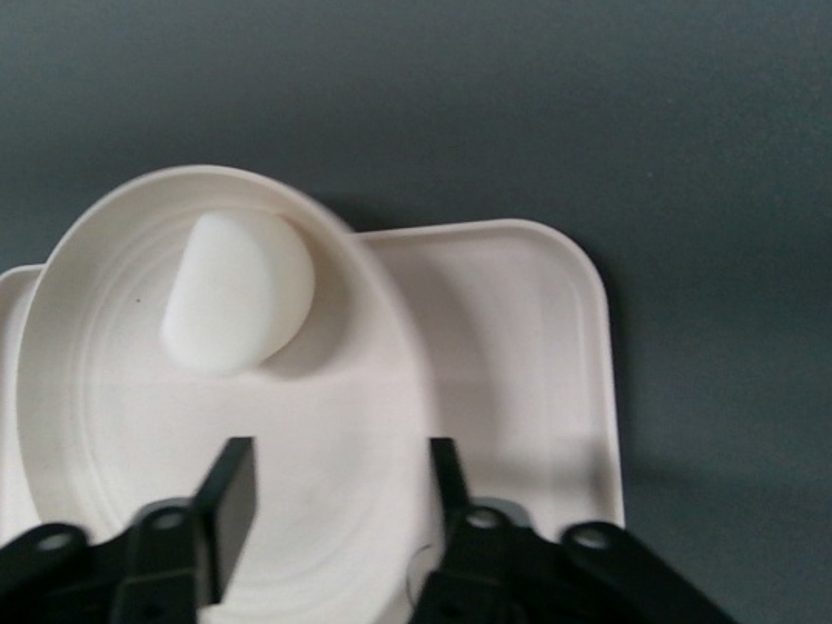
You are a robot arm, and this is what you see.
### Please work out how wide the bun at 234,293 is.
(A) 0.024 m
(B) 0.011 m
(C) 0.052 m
(C)

